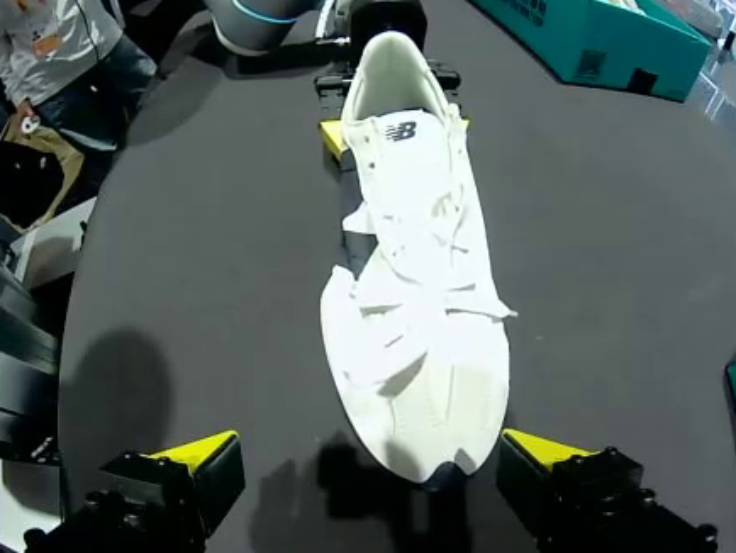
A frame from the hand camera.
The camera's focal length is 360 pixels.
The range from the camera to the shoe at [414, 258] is 17.2cm.
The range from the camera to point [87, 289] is 28.3cm.
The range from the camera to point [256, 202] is 30.8cm.
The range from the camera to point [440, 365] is 15.6cm.
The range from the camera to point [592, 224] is 27.4cm.
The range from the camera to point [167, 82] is 47.1cm.
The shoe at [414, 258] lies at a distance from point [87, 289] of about 32.6cm.
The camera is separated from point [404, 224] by 17.8cm.
